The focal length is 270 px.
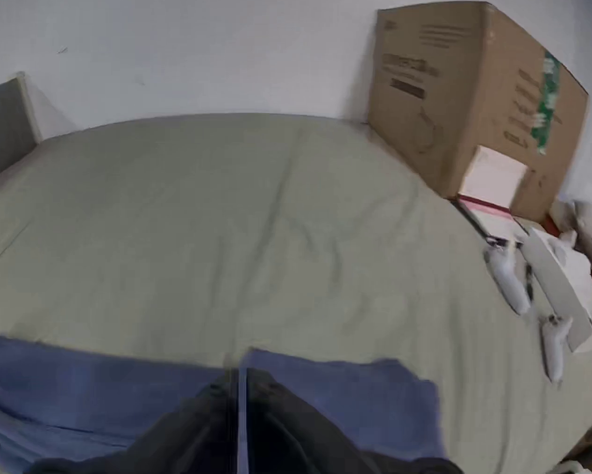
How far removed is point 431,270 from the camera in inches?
15.23

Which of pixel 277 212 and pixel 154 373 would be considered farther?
pixel 277 212

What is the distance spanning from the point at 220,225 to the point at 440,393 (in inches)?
14.71

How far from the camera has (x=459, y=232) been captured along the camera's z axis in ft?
1.625

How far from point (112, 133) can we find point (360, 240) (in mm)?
904

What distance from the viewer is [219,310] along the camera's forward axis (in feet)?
0.907

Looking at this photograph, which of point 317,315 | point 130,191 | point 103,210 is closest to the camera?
point 317,315

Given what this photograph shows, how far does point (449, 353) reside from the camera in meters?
0.278

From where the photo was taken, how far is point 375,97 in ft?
3.145

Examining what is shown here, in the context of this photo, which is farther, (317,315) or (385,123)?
(385,123)

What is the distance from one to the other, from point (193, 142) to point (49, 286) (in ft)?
1.766

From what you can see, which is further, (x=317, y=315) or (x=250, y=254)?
(x=250, y=254)

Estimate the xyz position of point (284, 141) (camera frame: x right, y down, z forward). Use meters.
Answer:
(-0.025, -0.269, 0.723)

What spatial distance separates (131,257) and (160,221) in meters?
0.087

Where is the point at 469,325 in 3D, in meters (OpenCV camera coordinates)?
(0.251, 0.114, 0.317)

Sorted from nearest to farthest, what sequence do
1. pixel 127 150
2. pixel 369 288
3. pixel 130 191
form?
pixel 369 288, pixel 130 191, pixel 127 150

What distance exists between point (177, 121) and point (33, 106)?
0.782 metres

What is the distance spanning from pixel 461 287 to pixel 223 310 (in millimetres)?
357

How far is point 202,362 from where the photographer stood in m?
0.227

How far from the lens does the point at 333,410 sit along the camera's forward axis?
0.690ft

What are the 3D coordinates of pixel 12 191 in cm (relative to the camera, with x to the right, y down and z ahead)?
(-76.9, -16.0, 43.4)

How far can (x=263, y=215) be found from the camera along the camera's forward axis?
1.398ft

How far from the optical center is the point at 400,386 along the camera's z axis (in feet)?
0.778
